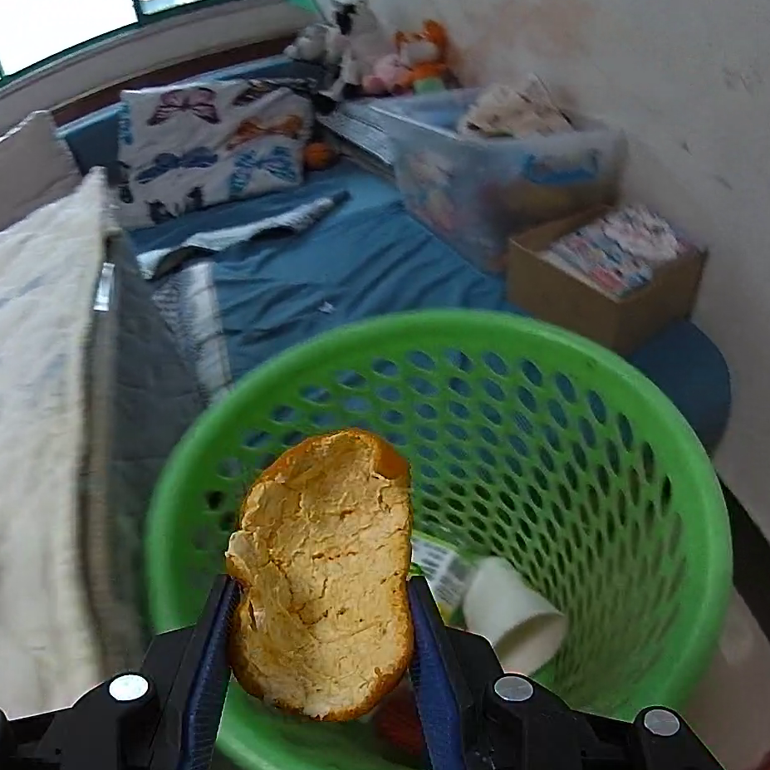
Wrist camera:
1. Measuring x from the photo's centre, increasing to the right, is the green basket near (630,414)'s horizontal error positive or negative? Answer in JSON.
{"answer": "positive"}
2. Relative to the white cup, does the orange peel belong to the foreground or the background of the shot? Answer in JSON.
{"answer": "the foreground"}
3. If this photo were rotated 90 degrees clockwise, would the white cup end up nearer the top or bottom? Answer in JSON.
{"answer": "bottom"}
4. Would a gripper moving from the orange peel to the white cup need to go leftward in the frame? Answer in JSON.
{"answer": "no"}
5. Raising the minimum range of a depth filter until one of the white cup or the orange peel is dropped, which goes first? Answer in JSON.
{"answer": "the orange peel"}
